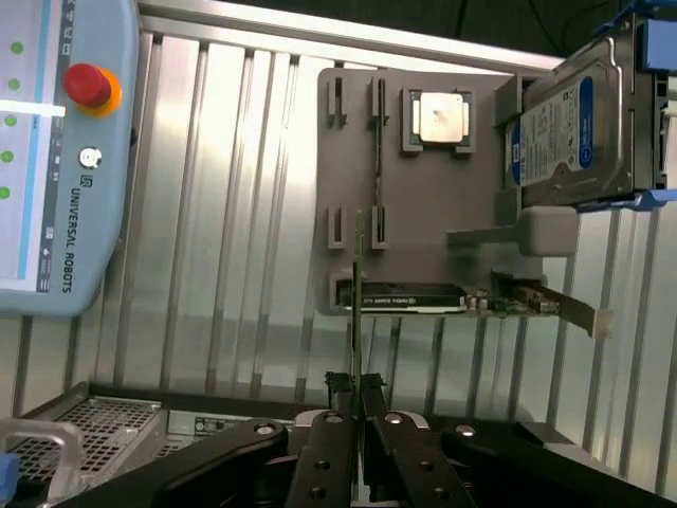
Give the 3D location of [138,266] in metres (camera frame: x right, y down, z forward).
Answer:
(-0.172, 0.006, 0.358)

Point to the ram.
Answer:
(358, 285)

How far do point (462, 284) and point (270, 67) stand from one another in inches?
10.17

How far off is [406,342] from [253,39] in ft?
1.00

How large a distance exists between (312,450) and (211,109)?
33.8cm

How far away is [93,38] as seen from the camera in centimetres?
31.4

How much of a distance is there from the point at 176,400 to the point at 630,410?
0.43m

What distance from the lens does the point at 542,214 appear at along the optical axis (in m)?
0.24

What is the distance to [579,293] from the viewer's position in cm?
39.5

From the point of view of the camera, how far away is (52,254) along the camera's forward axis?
315 mm

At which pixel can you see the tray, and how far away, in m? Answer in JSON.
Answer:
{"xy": [423, 211], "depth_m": 0.370}

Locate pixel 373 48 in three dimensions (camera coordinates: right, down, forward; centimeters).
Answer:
(3.3, -19.2, 37.8)

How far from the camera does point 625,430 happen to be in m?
0.40

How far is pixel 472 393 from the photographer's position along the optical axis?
388mm

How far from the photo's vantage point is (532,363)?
392 millimetres

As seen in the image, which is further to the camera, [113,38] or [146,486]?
[113,38]

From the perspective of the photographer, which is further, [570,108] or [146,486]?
[570,108]

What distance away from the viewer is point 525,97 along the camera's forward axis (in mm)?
335

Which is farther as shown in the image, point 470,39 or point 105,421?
point 470,39
